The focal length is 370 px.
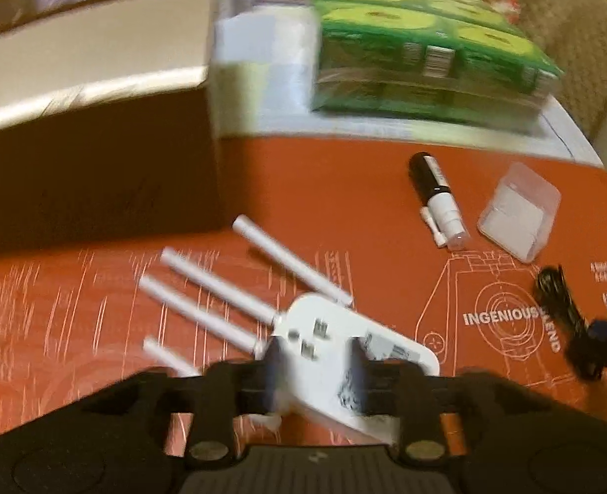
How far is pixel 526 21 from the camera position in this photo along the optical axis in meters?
0.548

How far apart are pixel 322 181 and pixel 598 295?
269mm

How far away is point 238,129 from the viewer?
331 mm

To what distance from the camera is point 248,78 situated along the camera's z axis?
0.385 meters

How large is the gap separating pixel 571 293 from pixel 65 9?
57.3 cm

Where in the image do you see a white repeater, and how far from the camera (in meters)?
(329, 332), 0.178 meters

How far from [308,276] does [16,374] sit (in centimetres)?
21.6

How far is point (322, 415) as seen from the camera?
0.515 ft

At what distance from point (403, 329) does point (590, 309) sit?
179mm

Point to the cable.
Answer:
(557,292)

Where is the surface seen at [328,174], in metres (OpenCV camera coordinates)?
(0.020, -0.061, 0.305)

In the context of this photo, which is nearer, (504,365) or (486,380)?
(486,380)

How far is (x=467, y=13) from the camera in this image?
351 millimetres

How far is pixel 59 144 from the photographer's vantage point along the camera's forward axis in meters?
0.169

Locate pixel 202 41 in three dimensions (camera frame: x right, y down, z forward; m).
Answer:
(-0.116, -0.232, 0.363)

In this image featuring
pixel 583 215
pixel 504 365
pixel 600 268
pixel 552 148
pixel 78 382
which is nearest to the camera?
pixel 78 382

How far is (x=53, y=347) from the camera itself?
0.198 m

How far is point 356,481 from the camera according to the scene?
5.2cm

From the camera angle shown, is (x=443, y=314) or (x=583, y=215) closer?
(x=443, y=314)
